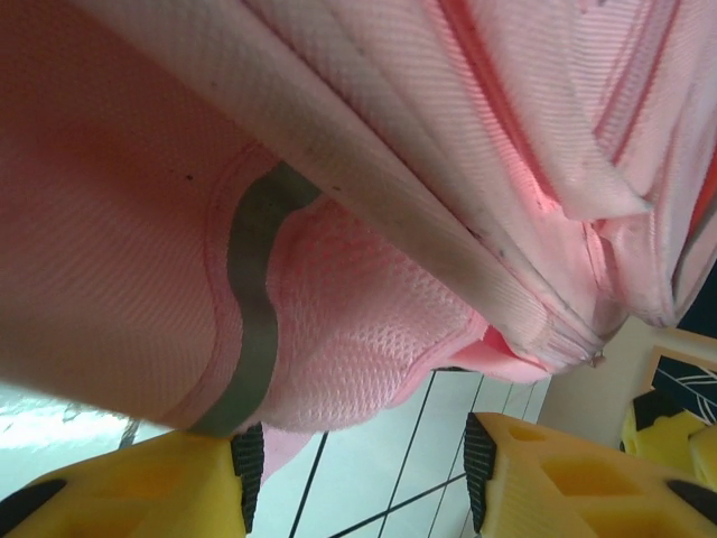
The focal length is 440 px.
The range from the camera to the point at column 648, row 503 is 2.3 inches.
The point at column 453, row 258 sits 2.8 inches from the camera.
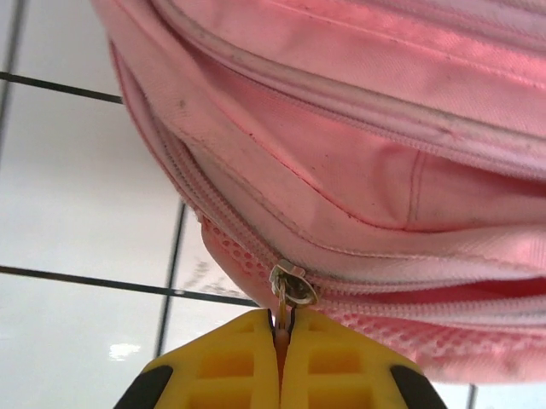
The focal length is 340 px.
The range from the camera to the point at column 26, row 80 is 6.9 inches.
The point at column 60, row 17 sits 7.0 inches from the camera.
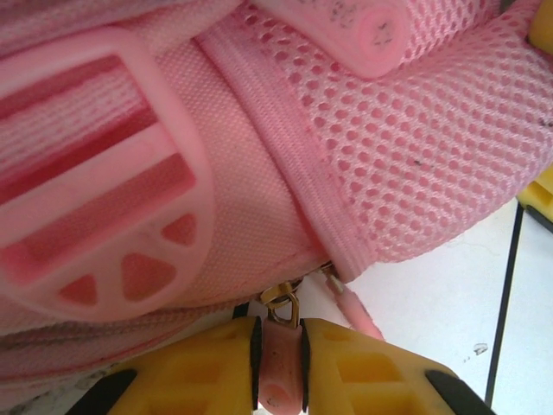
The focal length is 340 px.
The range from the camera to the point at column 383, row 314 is 4.3 inches.
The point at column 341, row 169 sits 2.5 inches from the camera.
